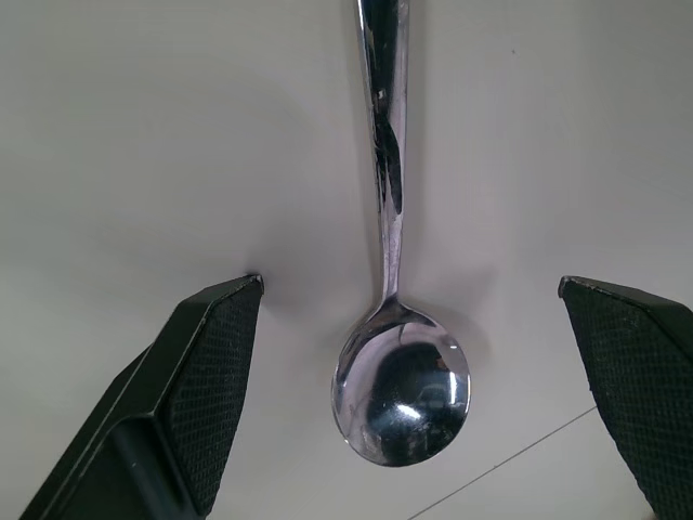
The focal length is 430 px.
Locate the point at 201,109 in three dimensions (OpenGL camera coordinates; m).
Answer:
(-0.027, 0.028, -0.080)

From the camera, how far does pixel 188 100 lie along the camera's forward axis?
79mm

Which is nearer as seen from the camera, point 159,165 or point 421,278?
point 159,165

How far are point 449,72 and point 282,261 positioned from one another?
0.183 feet

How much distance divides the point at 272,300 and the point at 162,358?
4.6 centimetres

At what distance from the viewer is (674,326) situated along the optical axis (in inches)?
2.68

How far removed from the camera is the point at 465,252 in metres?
0.120

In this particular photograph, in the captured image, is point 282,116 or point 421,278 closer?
point 282,116

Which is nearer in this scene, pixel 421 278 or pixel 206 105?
pixel 206 105

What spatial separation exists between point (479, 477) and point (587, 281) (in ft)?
0.419

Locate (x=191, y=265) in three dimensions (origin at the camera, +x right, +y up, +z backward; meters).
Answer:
(-0.034, -0.001, -0.095)

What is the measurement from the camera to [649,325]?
7.0 cm

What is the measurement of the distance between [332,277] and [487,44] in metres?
0.064

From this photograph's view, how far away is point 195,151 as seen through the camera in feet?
0.273

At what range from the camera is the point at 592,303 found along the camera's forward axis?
8.8 centimetres

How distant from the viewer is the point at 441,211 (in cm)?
10.9

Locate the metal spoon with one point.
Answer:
(400, 375)

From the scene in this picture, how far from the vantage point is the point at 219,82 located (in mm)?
79
